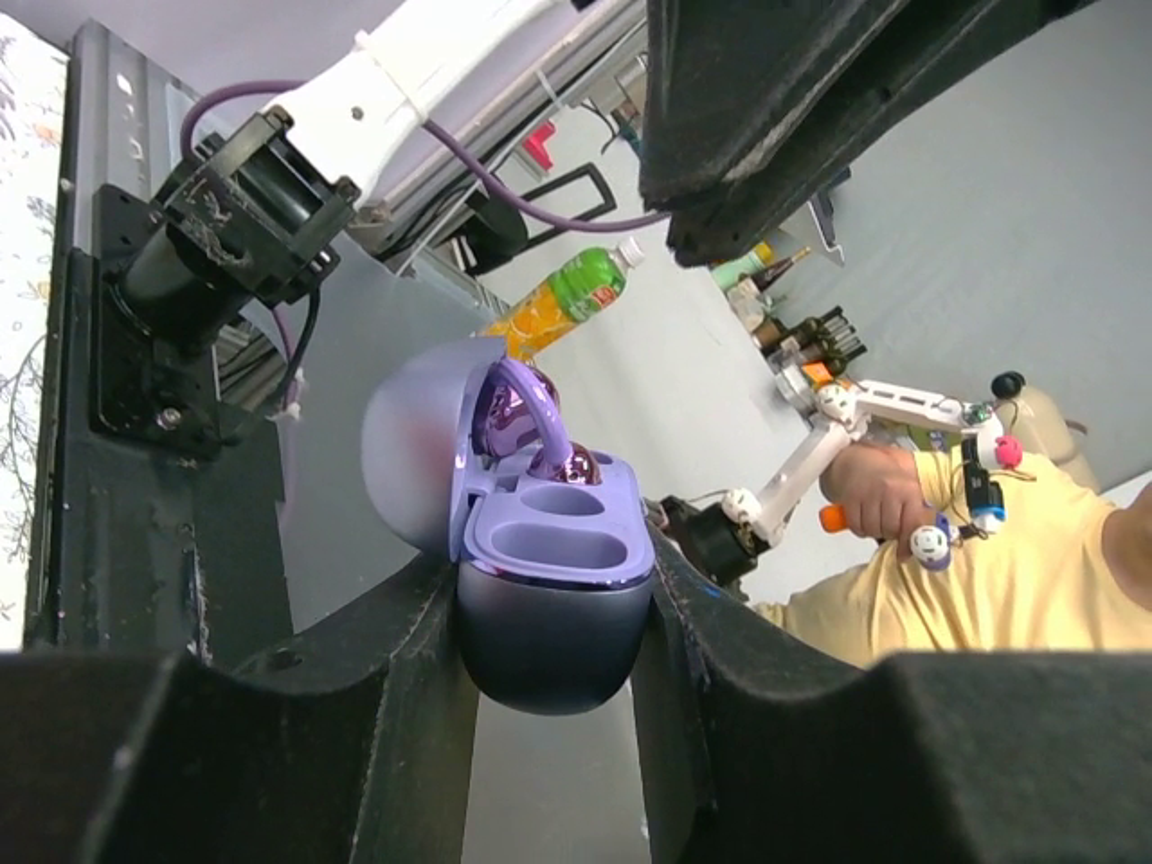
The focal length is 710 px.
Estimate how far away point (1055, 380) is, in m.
2.14
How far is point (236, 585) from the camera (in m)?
0.38
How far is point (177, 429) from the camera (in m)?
0.39
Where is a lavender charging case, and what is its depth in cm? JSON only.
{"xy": [589, 540], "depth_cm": 10.0}
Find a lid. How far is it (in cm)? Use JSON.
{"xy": [630, 251], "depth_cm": 74.8}
